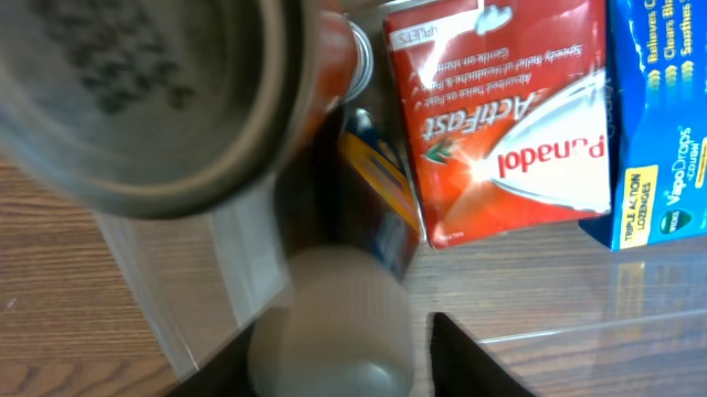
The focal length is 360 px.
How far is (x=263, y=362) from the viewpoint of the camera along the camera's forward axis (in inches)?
2.64

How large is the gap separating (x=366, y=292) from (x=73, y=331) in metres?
0.232

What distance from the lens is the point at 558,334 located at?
0.204 meters

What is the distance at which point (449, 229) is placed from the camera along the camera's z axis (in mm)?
141

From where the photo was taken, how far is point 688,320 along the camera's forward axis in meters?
0.197

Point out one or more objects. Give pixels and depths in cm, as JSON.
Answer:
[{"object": "whitish cap", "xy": [330, 320], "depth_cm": 6.7}, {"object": "red box", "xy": [508, 121], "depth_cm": 12.8}]

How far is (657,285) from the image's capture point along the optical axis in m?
0.190

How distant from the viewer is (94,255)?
7.68 inches

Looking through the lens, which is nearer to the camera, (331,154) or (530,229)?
(331,154)

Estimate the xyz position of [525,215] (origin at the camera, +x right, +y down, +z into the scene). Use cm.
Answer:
(6.6, 0.6, 14.0)

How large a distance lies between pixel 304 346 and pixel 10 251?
22.4 cm

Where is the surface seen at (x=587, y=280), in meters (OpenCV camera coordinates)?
(0.124, 0.043, 0.191)

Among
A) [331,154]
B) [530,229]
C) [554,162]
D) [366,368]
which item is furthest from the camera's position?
[530,229]

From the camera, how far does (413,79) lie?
123 millimetres

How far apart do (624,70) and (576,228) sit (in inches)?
3.40

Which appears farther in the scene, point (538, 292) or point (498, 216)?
point (538, 292)

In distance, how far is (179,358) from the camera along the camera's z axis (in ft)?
0.723

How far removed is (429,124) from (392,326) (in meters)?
0.079
